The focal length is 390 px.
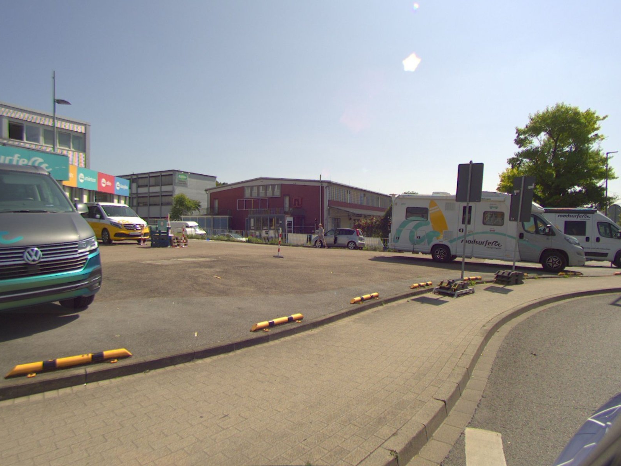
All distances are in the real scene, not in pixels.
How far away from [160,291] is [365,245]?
22.8 metres

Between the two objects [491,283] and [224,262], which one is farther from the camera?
[491,283]

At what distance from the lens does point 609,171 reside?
3769 centimetres

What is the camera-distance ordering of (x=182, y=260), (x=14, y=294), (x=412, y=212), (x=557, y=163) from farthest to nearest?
1. (x=557, y=163)
2. (x=412, y=212)
3. (x=182, y=260)
4. (x=14, y=294)

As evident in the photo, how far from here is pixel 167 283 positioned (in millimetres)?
6858

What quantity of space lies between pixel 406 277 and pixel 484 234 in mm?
6473

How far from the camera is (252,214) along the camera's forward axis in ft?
163

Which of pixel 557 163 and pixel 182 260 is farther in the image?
pixel 557 163

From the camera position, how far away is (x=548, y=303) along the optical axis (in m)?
8.77

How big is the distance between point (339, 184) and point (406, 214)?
36895 mm

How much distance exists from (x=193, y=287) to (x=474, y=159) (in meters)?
7.14

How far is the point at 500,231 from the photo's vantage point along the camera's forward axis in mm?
14790

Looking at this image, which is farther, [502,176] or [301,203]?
[301,203]

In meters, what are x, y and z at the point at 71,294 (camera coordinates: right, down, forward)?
(-2.78, 0.69, 4.36)

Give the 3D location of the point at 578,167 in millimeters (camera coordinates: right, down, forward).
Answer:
(25313, -5917, 37746)

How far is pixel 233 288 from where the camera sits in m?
7.07

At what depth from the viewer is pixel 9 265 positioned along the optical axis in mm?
3989

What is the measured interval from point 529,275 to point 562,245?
267 centimetres

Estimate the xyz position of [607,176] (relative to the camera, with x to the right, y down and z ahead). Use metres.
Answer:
(29.14, -5.35, 39.44)

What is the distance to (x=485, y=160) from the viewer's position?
922 cm

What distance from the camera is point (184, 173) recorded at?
66.4m

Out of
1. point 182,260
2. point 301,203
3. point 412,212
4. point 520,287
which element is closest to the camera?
point 182,260

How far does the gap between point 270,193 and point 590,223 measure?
40768mm
